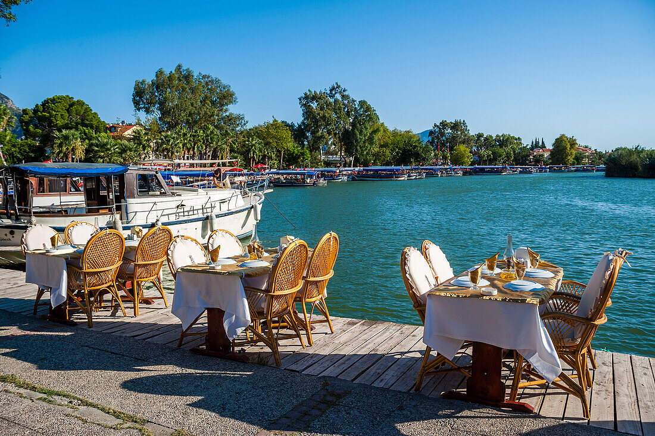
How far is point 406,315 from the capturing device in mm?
11219

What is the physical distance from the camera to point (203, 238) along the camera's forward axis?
1794 centimetres

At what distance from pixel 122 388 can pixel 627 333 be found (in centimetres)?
1001

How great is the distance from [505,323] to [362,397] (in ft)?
4.55

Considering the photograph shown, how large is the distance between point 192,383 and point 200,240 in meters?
14.1

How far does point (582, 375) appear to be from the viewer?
155 inches

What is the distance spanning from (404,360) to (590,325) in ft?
6.17

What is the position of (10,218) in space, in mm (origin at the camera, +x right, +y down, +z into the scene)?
(-9843, 9, 14312)

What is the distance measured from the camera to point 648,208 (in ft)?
123

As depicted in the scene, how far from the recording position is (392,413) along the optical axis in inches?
148

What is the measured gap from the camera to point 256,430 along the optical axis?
3510mm

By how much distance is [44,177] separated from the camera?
648 inches

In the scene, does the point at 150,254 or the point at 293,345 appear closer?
the point at 293,345

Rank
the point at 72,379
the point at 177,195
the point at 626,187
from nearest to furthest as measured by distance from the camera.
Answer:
the point at 72,379, the point at 177,195, the point at 626,187

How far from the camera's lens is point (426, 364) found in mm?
4273

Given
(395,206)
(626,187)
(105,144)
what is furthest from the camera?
(626,187)

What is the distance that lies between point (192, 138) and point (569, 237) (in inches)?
2186

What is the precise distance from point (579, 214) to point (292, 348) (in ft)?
114

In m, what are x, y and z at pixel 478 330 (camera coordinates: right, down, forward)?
(1.27, 0.95, 3.89)

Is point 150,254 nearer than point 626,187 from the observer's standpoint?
Yes

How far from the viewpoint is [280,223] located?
31.5 metres

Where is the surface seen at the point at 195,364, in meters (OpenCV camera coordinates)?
(-1.40, 1.56, 4.91)

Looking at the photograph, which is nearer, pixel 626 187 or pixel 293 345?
pixel 293 345
